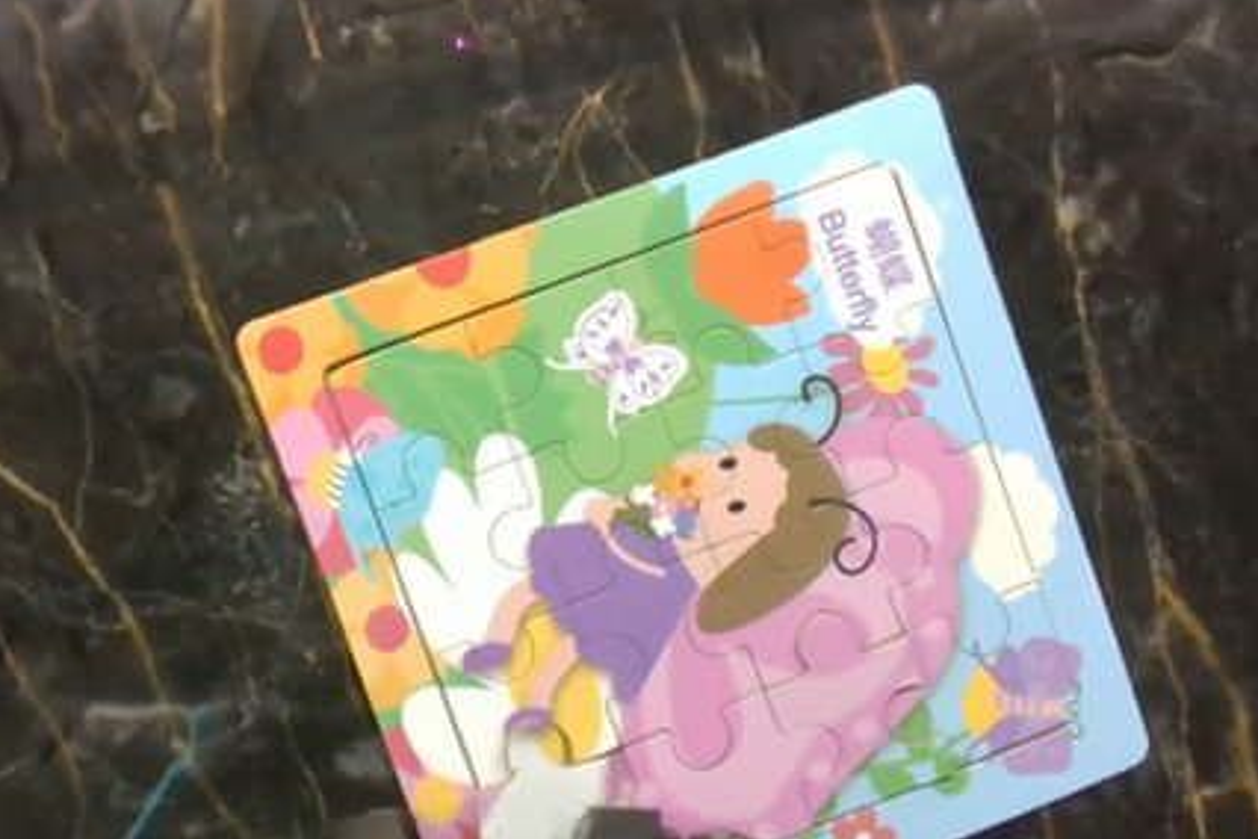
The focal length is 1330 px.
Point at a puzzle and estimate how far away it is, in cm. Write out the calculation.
Location: (665, 450)
Endpoints: (358, 670), (1040, 427)
Size in pixels = √((1040 − 358)² + (670 − 427)²) = 724 px
Physical size ≈ 14.8 cm
Depth = focal length × physical size / size in pixels = 1330 × 14.8 / 724 = 27.2 cm
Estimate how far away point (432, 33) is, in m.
0.26
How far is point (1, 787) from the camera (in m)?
0.26
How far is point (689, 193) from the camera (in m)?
0.27
